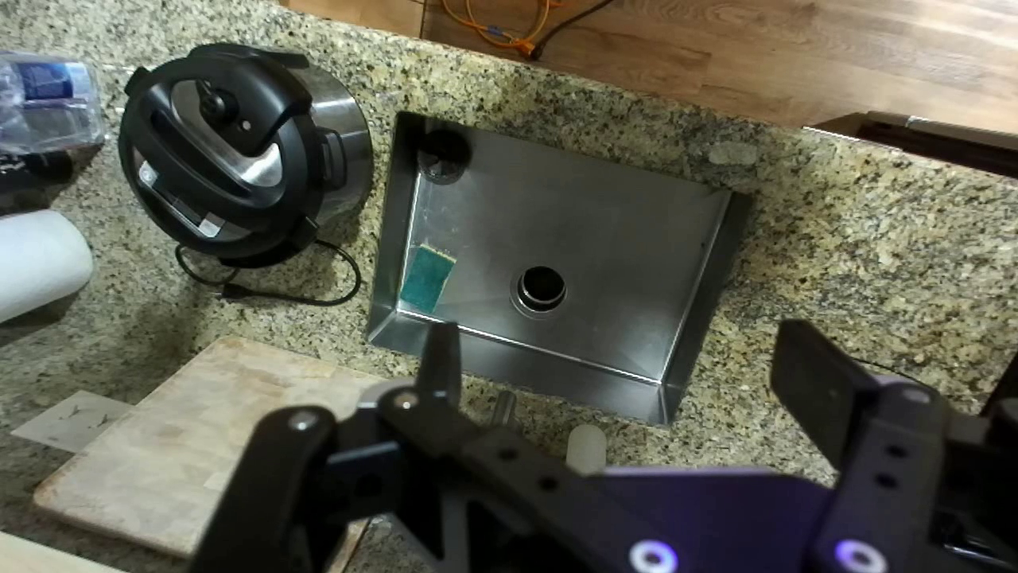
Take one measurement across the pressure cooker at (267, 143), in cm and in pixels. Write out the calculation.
Physical size ≈ 28.1 cm
Opposite edges: (134, 192), (359, 111)
Size in pixels = sqrt((359 - 134)^2 + (192 - 111)^2) = 239 px
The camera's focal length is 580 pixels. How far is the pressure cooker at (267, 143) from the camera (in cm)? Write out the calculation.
Distance from the camera = focal length * physical size / size in pixels = 580 * 28.1 / 239 = 68.2 cm
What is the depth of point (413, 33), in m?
1.47
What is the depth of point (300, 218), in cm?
66.6
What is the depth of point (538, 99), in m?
0.78
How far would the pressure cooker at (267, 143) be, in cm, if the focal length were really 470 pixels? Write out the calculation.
Distance from the camera = focal length * physical size / size in pixels = 470 * 28.1 / 239 = 55.3 cm
